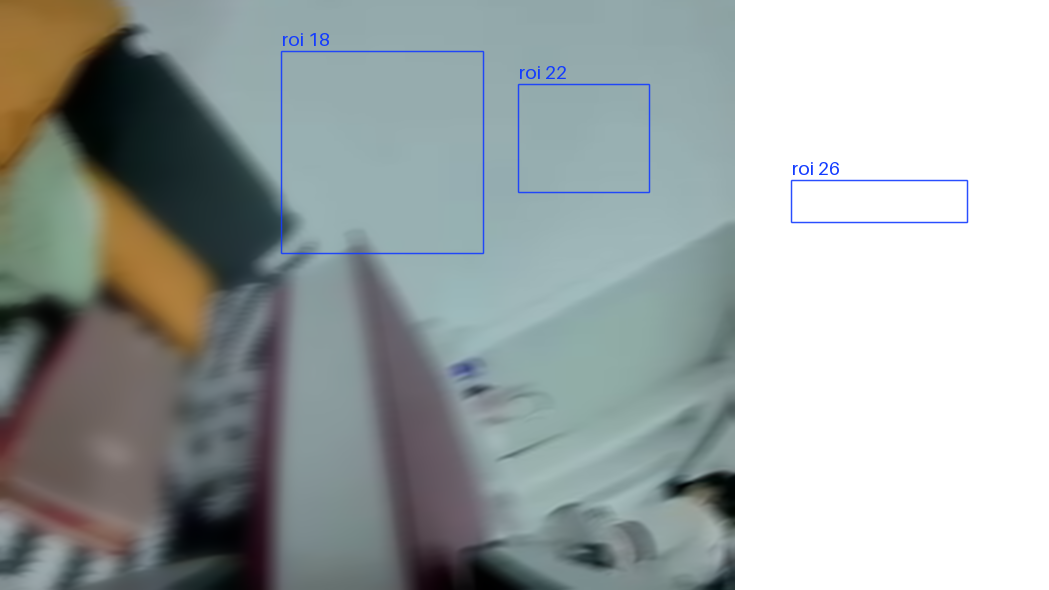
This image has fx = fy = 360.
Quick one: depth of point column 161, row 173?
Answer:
~0.603 metres
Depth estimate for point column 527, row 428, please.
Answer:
~2.012 metres
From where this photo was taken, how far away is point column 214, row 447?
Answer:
~0.459 metres
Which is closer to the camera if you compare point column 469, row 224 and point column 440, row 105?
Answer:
Point column 440, row 105
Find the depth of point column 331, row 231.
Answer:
~0.861 metres
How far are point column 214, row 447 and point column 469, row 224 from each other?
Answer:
~0.776 metres
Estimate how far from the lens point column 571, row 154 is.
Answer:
~0.865 metres
